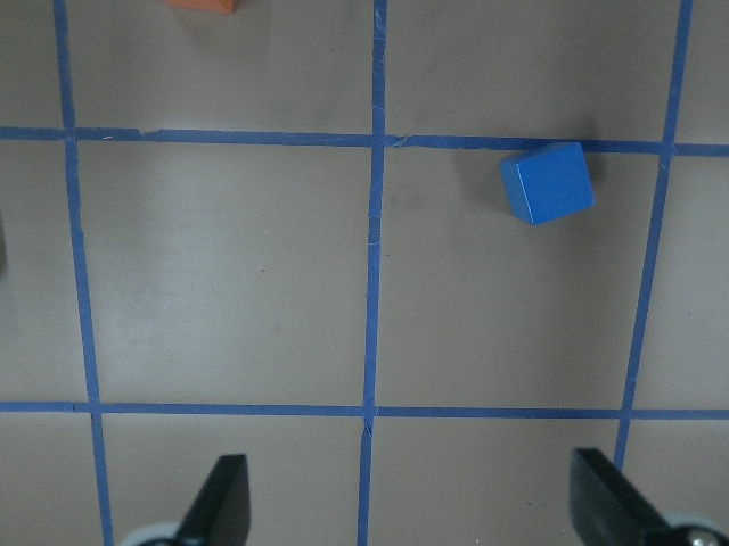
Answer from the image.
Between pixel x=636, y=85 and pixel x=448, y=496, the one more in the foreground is pixel x=636, y=85.
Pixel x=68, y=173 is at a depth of 42.8 centimeters.
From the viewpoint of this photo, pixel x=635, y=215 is 44.7 centimeters away.
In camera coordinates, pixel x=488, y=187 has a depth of 43.9 centimeters.
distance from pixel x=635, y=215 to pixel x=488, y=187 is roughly 12.9 centimeters
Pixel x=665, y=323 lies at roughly 47.0 centimeters from the camera.
